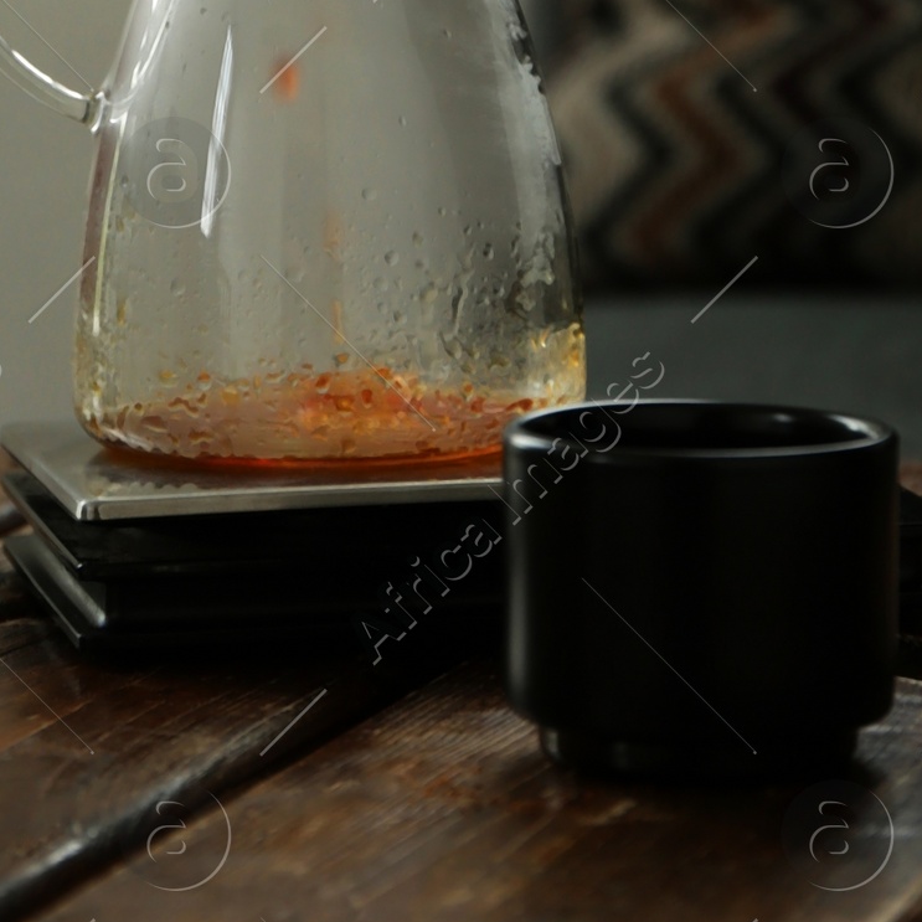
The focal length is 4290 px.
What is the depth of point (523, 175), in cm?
95.3
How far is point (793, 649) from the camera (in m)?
0.84
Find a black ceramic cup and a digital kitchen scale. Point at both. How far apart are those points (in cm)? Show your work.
Black ceramic cup: at (699, 587), depth ≈ 83.9 cm
Digital kitchen scale: at (247, 549), depth ≈ 92.6 cm
Gap in the image plane ≈ 9.4 cm
Depth gap = 92.6 − 83.9 = 8.7 cm
Distance = √(gap in the image plane² + depth gap²) = √(9.4² + 8.7²) = 12.8 cm
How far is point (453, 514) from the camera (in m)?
0.93
